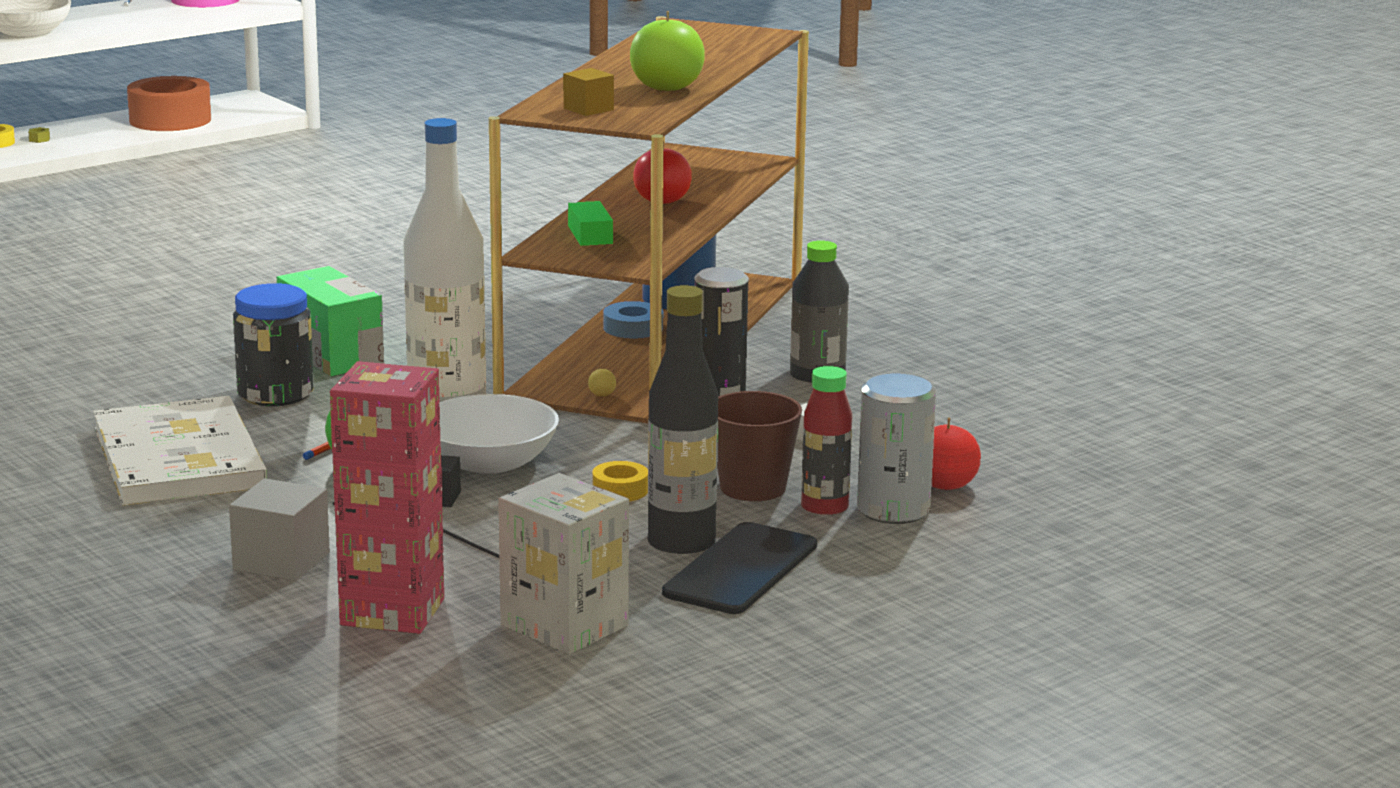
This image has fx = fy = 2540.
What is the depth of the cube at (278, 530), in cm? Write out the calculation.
Real size: about 8.3 cm
Edges: (271, 576), (287, 482)
Size in the image = sqrt((287 - 271)^2 + (576 - 482)^2) = 95 px
Depth = focal length * real size / size in the image = 2540 * 8.3 / 95 = 221.9 cm
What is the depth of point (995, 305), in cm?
282.1
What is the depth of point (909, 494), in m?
2.257
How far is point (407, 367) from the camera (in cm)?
204.0
